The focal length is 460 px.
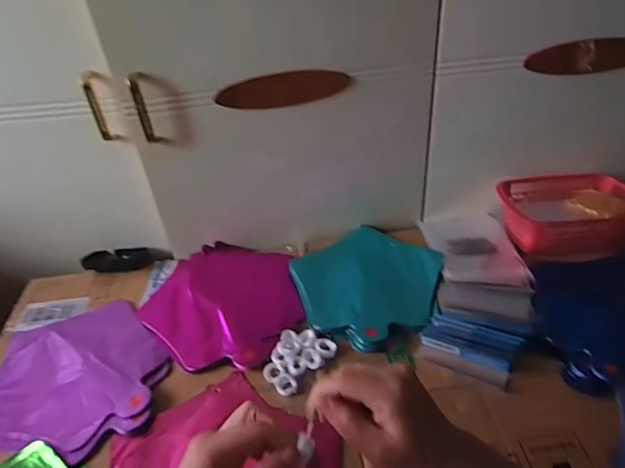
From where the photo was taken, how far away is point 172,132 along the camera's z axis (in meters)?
0.690

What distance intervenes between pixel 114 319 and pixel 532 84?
1.056 m

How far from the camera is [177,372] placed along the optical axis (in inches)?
24.94

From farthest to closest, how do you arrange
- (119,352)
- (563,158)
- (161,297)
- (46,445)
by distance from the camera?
(563,158) > (161,297) > (119,352) > (46,445)

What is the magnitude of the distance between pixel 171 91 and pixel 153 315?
0.338 metres

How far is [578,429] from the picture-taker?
0.545 metres

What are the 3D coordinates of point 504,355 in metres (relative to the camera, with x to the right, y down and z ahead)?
(0.249, 0.158, 0.601)

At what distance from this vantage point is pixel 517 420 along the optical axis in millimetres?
557

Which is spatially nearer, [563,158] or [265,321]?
[265,321]

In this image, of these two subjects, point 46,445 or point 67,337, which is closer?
point 46,445

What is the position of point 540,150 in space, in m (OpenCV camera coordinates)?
(0.611, -0.224, 1.242)

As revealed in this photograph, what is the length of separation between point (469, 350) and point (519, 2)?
0.881m

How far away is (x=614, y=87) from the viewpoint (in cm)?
96.8

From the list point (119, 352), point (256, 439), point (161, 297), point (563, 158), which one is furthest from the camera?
point (563, 158)

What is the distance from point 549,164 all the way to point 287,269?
871mm

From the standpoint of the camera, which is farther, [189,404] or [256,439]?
[189,404]

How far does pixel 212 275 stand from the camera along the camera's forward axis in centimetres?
77.8

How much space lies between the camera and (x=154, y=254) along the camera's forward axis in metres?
0.850

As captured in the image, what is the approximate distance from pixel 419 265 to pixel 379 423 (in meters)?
0.470

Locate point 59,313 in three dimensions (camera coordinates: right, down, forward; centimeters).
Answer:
(-40.9, 12.9, 75.0)

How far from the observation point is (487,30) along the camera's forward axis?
1147mm

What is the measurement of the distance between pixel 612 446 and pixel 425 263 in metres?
0.345

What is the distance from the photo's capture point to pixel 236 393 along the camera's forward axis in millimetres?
597
